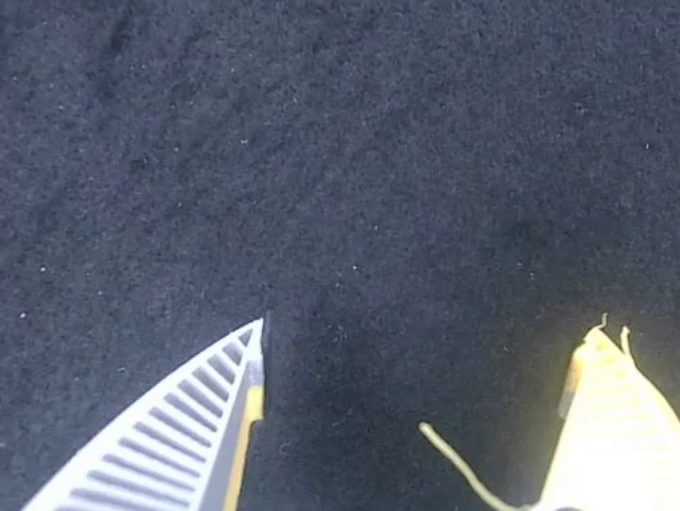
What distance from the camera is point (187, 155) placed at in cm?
16.1

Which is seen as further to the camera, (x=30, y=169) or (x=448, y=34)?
(x=448, y=34)

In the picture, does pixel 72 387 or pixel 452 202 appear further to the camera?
pixel 452 202

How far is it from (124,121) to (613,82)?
0.479ft

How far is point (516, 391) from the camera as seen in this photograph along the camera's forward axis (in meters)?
0.172

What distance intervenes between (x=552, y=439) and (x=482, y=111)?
9.6cm

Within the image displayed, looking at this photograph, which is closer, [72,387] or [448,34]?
[72,387]

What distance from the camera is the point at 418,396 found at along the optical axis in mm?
166

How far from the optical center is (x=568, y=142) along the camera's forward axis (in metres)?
0.184

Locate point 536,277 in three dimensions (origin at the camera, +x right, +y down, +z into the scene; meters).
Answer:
(0.057, 0.006, 0.177)

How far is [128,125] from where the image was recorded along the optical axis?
15.8 centimetres

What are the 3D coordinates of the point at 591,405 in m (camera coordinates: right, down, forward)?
(0.041, 0.025, 0.100)

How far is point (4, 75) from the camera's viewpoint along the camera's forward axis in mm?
154

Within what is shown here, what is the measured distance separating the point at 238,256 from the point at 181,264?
15 millimetres

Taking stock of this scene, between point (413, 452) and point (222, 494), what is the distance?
0.079 metres

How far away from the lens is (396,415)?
0.164 metres

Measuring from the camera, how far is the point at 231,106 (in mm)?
164

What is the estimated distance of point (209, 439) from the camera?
99mm

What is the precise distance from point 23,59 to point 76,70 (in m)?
0.013

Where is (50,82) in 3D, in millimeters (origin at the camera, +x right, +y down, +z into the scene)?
(-74, -44, 156)

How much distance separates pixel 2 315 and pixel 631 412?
13.8 cm
